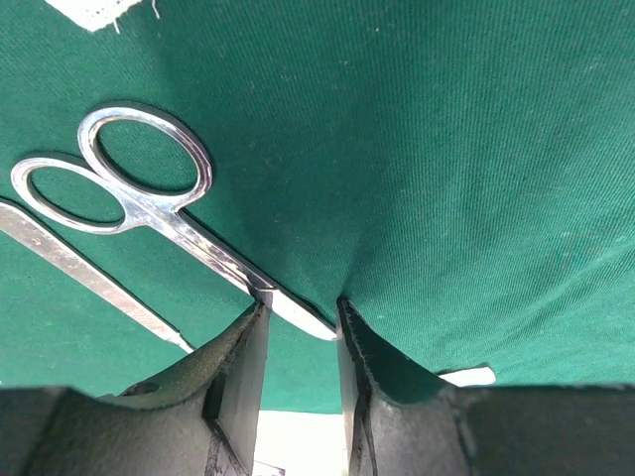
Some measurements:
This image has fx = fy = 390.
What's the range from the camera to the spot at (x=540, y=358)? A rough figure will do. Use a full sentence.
From the lens, the spot at (x=540, y=358) is about 8 inches away.

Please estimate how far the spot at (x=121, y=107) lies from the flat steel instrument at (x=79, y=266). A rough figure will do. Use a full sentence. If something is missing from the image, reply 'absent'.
The straight-line distance between the spot at (x=121, y=107) and the flat steel instrument at (x=79, y=266) is 3 inches.

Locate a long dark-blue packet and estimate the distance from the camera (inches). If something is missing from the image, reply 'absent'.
absent

